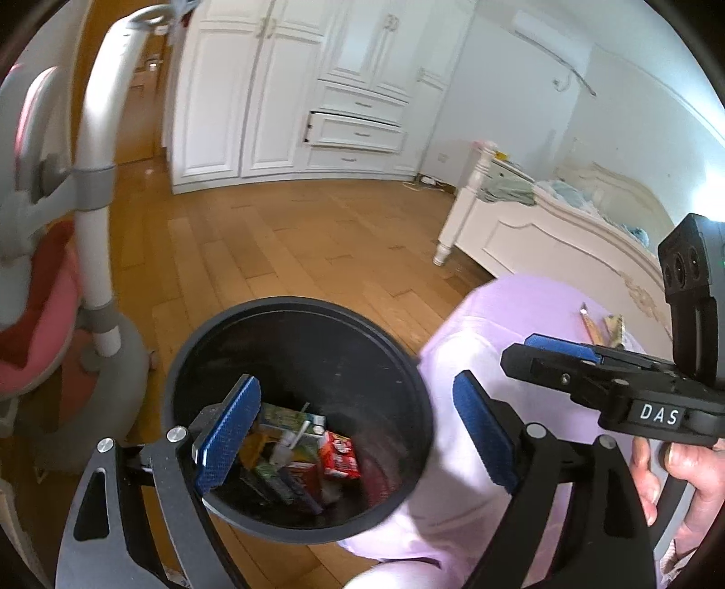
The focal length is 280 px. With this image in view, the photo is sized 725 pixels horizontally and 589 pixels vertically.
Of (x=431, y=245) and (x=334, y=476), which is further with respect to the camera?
(x=431, y=245)

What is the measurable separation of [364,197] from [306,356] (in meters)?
1.700

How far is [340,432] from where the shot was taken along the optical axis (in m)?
0.434

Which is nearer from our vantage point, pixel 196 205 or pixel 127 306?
pixel 127 306

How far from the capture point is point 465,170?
8.189 feet

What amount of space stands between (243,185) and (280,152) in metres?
0.331

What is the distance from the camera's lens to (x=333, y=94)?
1504 millimetres

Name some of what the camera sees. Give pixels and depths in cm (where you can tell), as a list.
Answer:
- scraps [614,330]
- black bin [290,312]: 34.6 cm

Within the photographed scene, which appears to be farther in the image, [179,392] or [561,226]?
[561,226]

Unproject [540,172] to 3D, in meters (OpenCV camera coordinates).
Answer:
(2.028, -1.428, 2.343)

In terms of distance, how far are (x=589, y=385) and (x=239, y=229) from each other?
136.1 cm

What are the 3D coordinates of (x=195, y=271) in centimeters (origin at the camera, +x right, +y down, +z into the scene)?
(-61.5, -11.9, 94.8)

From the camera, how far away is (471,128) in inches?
86.38

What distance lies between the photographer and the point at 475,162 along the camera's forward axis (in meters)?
2.341

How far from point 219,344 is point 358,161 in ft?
6.953

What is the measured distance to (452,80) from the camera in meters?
1.885

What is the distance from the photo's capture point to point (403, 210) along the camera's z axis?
1.874m

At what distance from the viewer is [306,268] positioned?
1120mm
